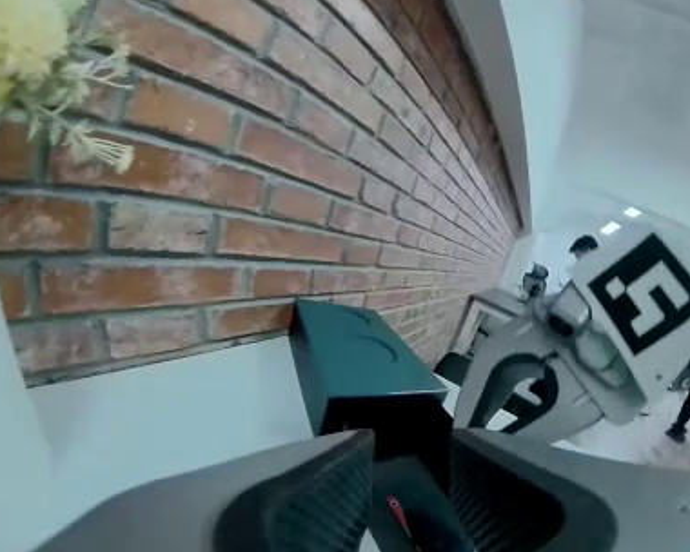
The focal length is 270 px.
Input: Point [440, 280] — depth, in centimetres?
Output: about 101.6 centimetres
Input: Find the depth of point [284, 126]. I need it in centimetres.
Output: about 33.6 centimetres
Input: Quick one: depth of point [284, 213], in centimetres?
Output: about 39.1 centimetres
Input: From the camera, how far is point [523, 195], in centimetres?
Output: about 137.8 centimetres
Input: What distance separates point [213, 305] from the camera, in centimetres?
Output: about 35.4 centimetres
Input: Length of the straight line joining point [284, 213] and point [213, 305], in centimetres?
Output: about 15.6 centimetres
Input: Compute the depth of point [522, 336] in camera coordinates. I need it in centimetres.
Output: about 16.4 centimetres
